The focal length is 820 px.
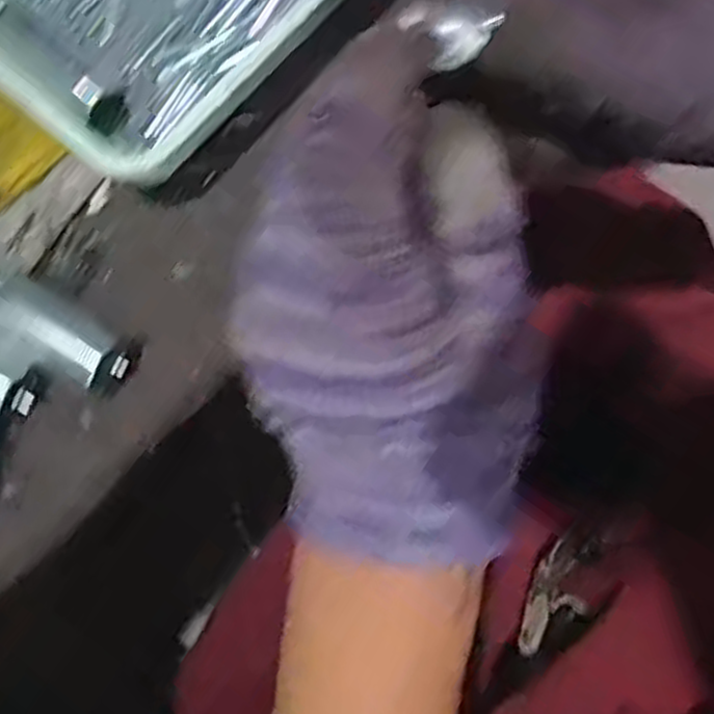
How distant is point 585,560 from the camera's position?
0.310m

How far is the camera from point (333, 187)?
172 mm

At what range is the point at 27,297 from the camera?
305 millimetres

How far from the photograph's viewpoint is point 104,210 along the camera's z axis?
1.077 ft

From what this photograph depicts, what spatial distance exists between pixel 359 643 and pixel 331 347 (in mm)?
128

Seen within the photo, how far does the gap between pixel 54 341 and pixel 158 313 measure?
0.046 meters

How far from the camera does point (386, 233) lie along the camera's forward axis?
17.4 cm

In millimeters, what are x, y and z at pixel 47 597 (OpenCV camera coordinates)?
(-207, 156, 556)

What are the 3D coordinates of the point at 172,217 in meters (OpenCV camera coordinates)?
(-0.079, -0.060, 0.338)

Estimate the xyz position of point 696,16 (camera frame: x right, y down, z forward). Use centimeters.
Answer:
(9.6, -9.8, 23.5)

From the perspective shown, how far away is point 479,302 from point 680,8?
0.115 m

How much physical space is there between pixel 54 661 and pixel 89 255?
329 millimetres

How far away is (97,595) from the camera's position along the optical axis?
1.882 feet

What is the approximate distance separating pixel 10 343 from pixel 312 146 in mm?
182

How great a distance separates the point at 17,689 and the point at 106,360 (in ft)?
1.035

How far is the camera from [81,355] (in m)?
0.301

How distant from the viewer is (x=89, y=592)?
0.572m

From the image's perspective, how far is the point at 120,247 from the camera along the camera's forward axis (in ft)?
1.079
